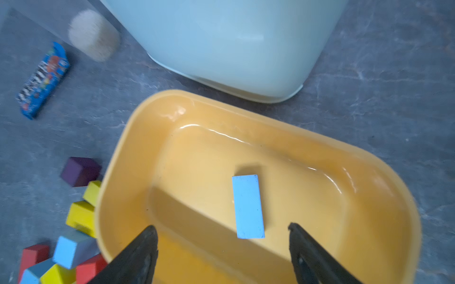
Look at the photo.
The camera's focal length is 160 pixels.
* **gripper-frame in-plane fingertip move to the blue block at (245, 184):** right 0.024 m, down 0.028 m
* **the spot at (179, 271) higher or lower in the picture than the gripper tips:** lower
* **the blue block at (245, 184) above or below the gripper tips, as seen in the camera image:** above
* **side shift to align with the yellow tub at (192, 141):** left 0.042 m
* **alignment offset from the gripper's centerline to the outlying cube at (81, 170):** left 0.192 m, down 0.041 m
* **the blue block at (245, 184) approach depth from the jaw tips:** 0.073 m
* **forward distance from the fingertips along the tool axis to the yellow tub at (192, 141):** 0.124 m
